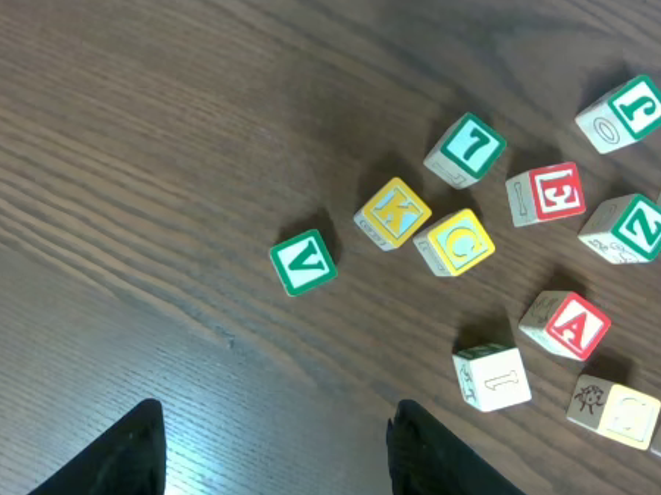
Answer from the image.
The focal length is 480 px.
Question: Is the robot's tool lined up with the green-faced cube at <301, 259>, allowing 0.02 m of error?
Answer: nope

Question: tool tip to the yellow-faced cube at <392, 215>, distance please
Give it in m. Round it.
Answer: about 0.20 m

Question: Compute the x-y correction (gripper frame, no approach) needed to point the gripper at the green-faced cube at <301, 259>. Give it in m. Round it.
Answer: right by 0.02 m and down by 0.05 m

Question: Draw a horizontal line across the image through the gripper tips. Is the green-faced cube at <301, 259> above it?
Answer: yep

